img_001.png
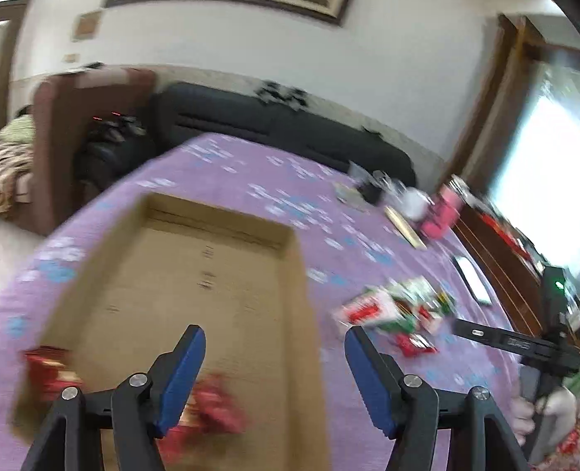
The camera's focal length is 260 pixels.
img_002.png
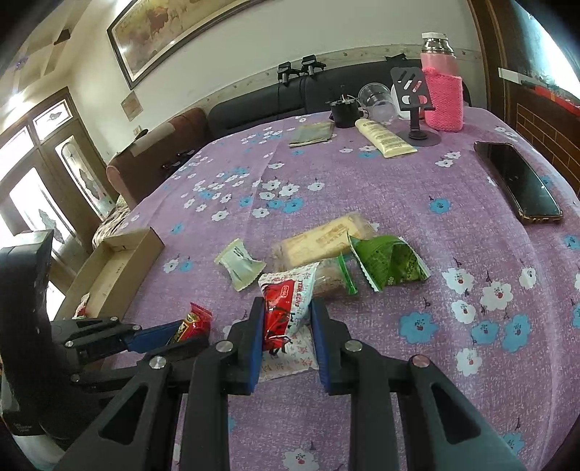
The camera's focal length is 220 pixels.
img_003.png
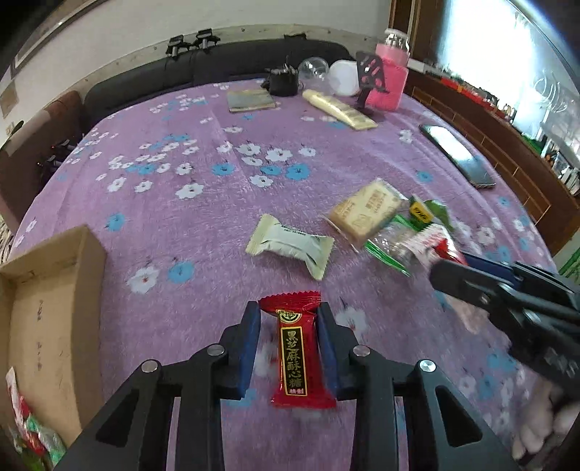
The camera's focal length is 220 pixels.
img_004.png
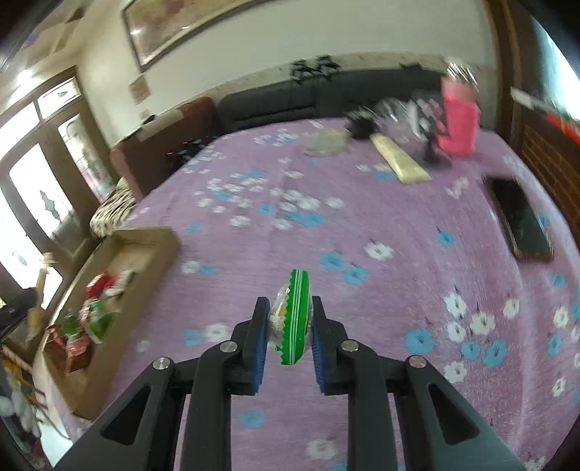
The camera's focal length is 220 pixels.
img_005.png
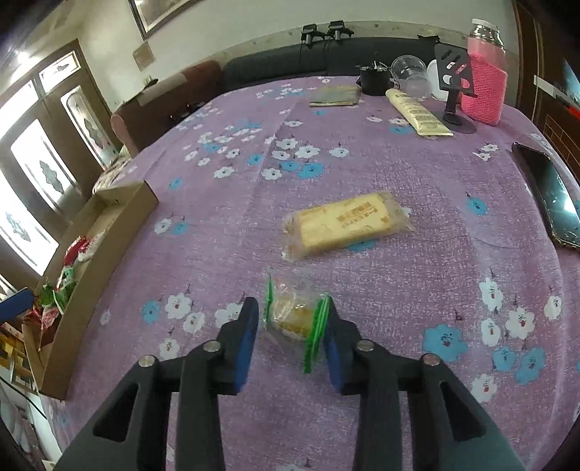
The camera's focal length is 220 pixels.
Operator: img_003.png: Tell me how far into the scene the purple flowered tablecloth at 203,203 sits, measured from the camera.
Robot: Around 18.4 cm.
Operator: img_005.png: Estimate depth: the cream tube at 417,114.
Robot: Around 21.6 cm.
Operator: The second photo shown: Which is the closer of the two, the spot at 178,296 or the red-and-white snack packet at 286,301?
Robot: The red-and-white snack packet at 286,301.
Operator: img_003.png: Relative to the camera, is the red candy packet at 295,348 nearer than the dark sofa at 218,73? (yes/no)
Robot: Yes.
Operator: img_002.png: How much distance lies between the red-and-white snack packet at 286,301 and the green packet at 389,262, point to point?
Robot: Around 6.9 cm.
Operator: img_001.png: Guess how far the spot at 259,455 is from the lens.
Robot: Around 12.7 cm.
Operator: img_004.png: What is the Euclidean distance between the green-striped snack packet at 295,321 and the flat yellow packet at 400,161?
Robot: Around 31.3 cm.
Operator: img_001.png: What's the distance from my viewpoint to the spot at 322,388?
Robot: Around 15.6 cm.
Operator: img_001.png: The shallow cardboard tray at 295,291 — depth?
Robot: Around 26.0 cm.
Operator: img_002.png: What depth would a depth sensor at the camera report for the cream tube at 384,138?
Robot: Around 27.9 cm.
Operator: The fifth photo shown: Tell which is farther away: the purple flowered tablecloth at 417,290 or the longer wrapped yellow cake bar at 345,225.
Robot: The longer wrapped yellow cake bar.
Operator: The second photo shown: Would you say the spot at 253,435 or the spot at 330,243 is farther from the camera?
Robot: The spot at 330,243.
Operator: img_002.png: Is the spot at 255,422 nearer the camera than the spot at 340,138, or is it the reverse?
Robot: The spot at 255,422.
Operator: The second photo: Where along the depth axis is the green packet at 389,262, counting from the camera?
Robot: Around 13.0 cm.
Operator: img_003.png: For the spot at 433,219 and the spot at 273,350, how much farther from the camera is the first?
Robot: Around 2.7 cm.
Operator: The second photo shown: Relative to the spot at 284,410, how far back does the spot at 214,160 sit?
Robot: Around 40.5 cm.
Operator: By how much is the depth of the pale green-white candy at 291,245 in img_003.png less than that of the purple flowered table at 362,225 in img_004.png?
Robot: 10.4 cm.
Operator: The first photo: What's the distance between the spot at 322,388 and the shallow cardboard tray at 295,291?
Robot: Around 11.7 cm.
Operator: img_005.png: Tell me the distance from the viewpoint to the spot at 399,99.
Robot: Around 24.6 cm.
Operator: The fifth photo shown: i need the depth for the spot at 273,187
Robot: Around 20.4 cm.
